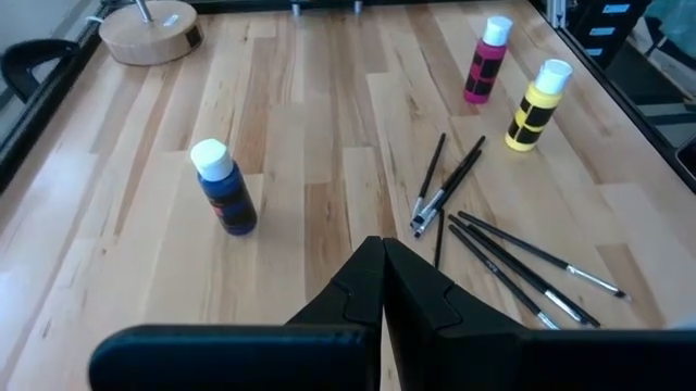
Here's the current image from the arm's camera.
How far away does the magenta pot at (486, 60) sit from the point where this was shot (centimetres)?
About 40.2 centimeters from the camera.
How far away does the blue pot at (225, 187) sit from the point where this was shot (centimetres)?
About 28.1 centimeters from the camera.
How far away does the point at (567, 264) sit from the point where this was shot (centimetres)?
About 30.9 centimeters from the camera.
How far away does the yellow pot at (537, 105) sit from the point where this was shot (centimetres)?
About 34.9 centimeters from the camera.
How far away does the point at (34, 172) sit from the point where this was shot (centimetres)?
About 38.7 centimeters from the camera.
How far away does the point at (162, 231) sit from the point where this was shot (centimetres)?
About 33.9 centimeters from the camera.
